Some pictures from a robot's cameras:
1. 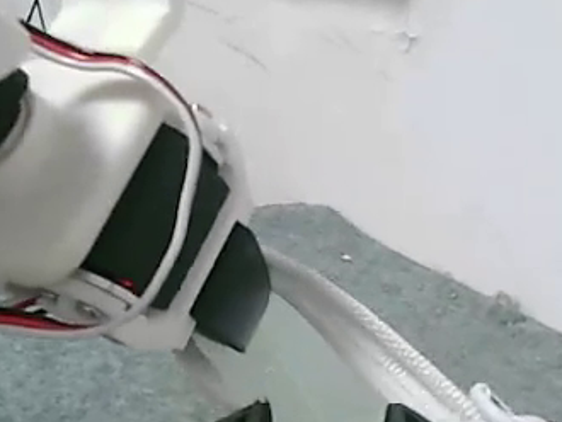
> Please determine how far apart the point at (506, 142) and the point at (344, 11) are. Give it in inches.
A string stretched from the point at (506, 142) to the point at (344, 11) would measure 7.5 inches.
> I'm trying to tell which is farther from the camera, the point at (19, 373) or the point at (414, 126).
Given the point at (19, 373) and the point at (414, 126), the farther one from the lens is the point at (414, 126).
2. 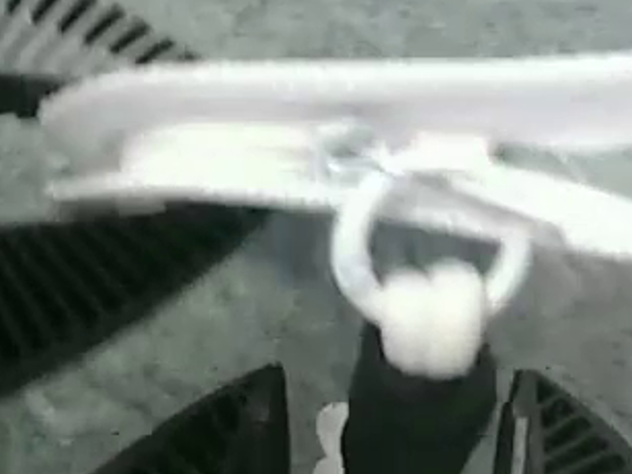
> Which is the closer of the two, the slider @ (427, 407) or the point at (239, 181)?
Between the slider @ (427, 407) and the point at (239, 181), the one closer to the camera is the slider @ (427, 407).
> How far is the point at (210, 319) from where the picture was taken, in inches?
The point at (210, 319) sits 10.7 inches from the camera.
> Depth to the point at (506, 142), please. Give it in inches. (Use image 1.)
The z-distance from the camera to the point at (506, 142) is 21.1 inches.
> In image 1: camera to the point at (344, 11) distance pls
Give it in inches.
Relative to the camera, the point at (344, 11) sits at a depth of 25.4 inches.
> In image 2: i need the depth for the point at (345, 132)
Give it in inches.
From where the picture was taken, the point at (345, 132) is about 5.7 inches away.
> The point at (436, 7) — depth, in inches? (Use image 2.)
Looking through the camera, the point at (436, 7) is about 13.4 inches away.
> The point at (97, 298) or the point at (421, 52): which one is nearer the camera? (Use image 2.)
From the camera's viewpoint, the closer of the point at (97, 298) and the point at (421, 52) is the point at (97, 298).
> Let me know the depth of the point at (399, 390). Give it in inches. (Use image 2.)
Seen from the camera, the point at (399, 390) lies at a depth of 4.9 inches.
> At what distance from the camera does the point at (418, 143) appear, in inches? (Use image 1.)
The point at (418, 143) lies at roughly 24.0 inches from the camera.
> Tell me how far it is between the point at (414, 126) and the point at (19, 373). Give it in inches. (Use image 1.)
A straight line from the point at (414, 126) to the point at (19, 373) would be 13.4 inches long.
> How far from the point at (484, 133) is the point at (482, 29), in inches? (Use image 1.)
Taking depth into account, the point at (482, 29) and the point at (484, 133) are 2.8 inches apart.
